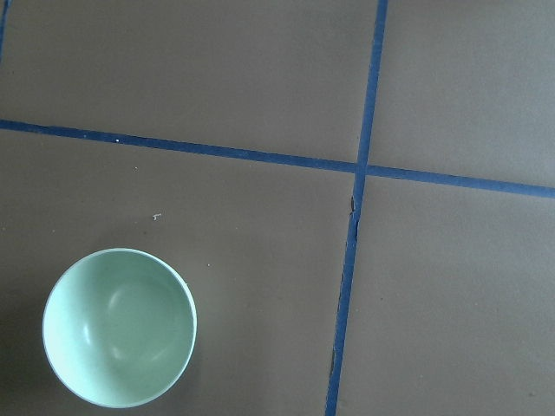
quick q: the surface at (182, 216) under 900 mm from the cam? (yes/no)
Yes

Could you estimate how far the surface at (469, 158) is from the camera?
Around 394 mm

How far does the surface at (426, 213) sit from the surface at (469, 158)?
Around 70 mm

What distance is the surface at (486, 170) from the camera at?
Around 392 mm

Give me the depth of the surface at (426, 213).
Around 393 mm

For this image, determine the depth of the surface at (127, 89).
Around 418 mm

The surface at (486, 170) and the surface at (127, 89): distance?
Around 371 mm

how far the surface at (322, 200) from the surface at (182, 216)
Around 142 mm

